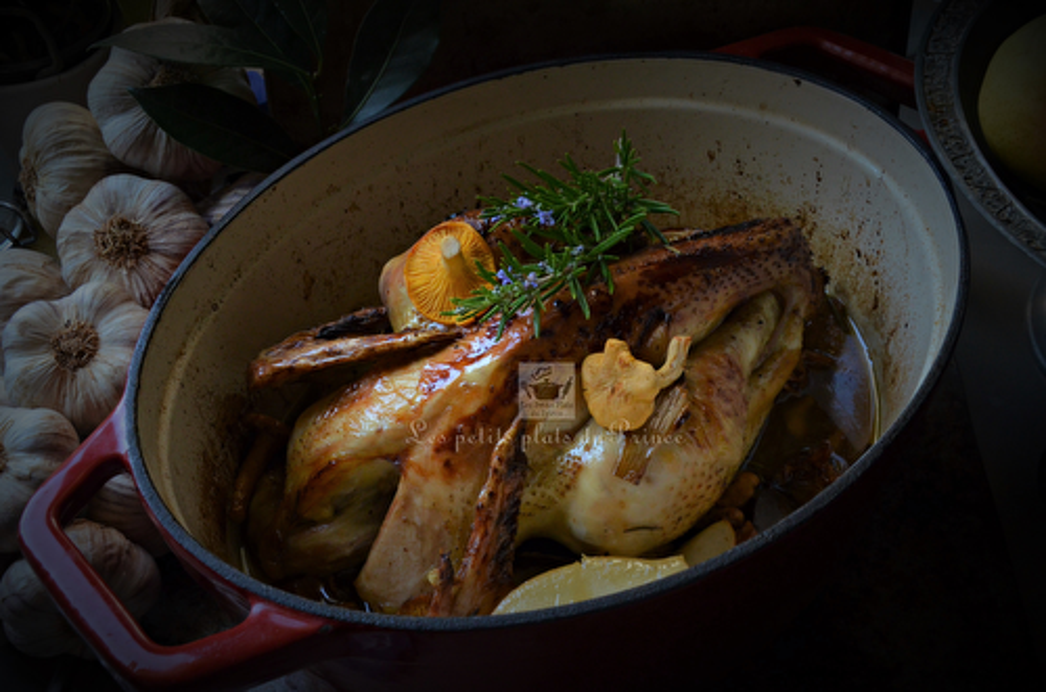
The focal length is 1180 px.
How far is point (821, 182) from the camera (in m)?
0.520
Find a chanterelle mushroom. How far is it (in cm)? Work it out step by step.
Position in the image: (444, 268)
Opposite edges: (419, 312), (471, 226)
Size in pixels = √((471 − 419)² + (312 − 226)²) = 100 px
Real size ≈ 4.0 cm
Depth = focal length × real size / size in pixels = 1180 × 4.0 / 100 = 47.2 cm
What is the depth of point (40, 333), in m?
0.513
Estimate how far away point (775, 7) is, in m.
0.595
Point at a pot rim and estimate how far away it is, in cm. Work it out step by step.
Position in the image: (595, 603)
Opposite edges: (149, 509), (965, 264)
Size in pixels = √((965 − 149)² + (509 − 264)²) = 852 px
Real size ≈ 26.8 cm
Depth = focal length × real size / size in pixels = 1180 × 26.8 / 852 = 37.1 cm
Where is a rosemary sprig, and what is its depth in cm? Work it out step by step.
Position in the image: (563, 235)
Opposite edges: (461, 318), (643, 172)
Size in pixels = √((643 − 461)² + (318 − 172)²) = 233 px
Real size ≈ 8.9 cm
Depth = focal length × real size / size in pixels = 1180 × 8.9 / 233 = 45.1 cm
